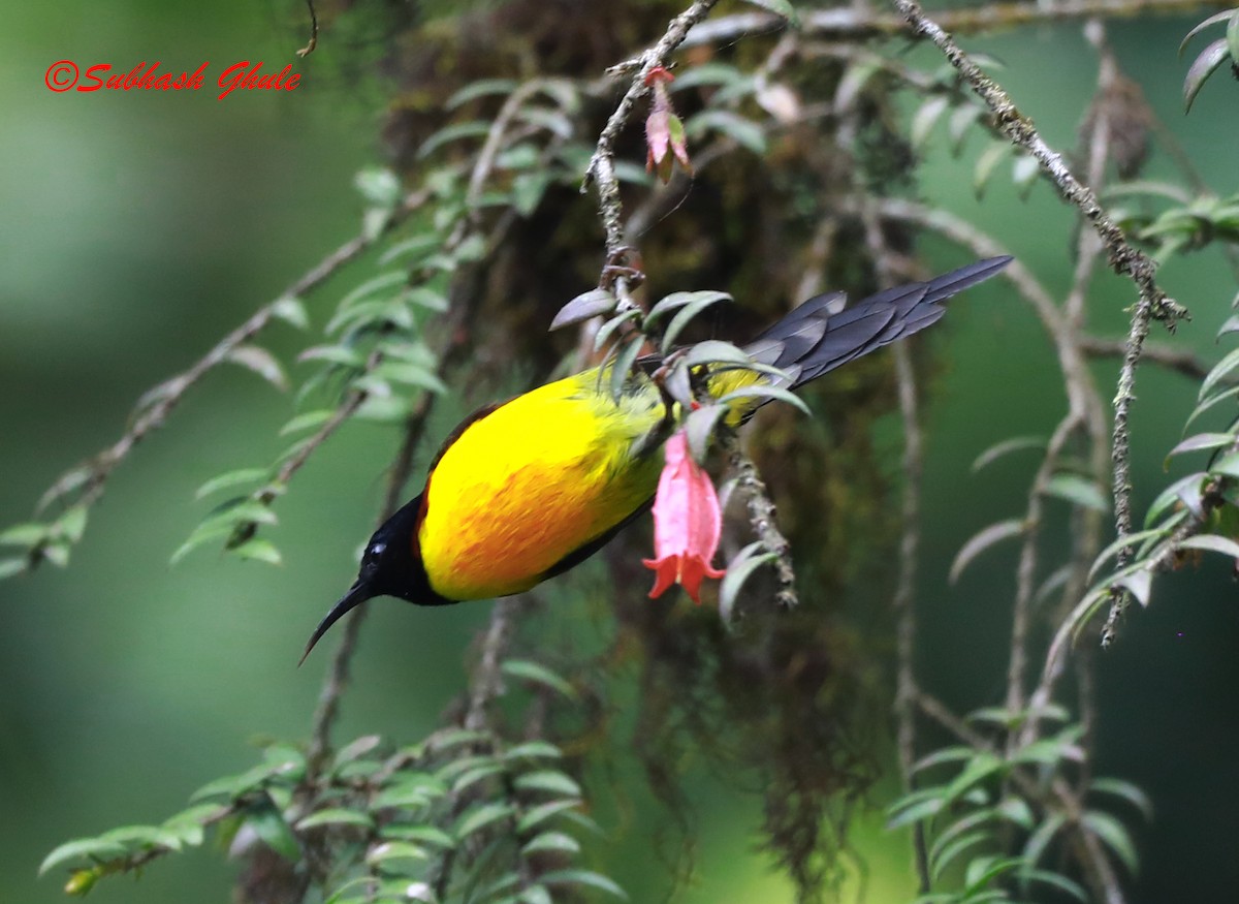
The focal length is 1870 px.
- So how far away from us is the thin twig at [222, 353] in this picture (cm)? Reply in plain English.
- The depth is 35.0 centimetres.
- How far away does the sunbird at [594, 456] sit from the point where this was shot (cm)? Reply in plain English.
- About 29.3 centimetres.
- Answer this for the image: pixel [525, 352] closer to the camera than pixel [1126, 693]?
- yes
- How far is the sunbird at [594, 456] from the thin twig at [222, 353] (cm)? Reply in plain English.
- About 9.2 centimetres.
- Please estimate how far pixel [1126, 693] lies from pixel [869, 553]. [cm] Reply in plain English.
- About 9.8 centimetres.
